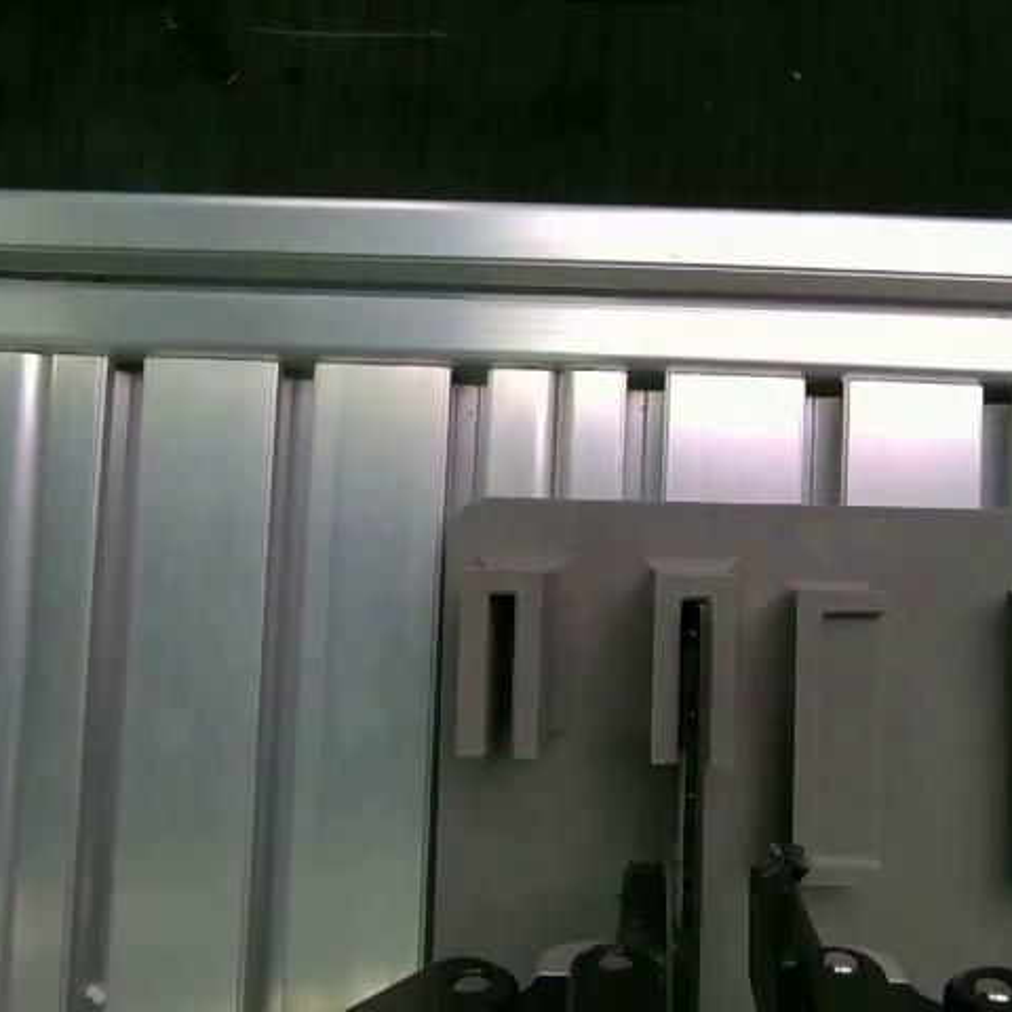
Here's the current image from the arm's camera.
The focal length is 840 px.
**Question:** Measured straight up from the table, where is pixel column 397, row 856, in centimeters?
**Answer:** 0.0 cm

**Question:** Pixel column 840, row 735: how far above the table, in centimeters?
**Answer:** 1.6 cm

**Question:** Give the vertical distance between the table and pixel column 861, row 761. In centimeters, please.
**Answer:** 1.6 cm

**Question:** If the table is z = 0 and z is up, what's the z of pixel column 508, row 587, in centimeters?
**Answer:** 2.8 cm

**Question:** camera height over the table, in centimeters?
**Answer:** 18.4 cm

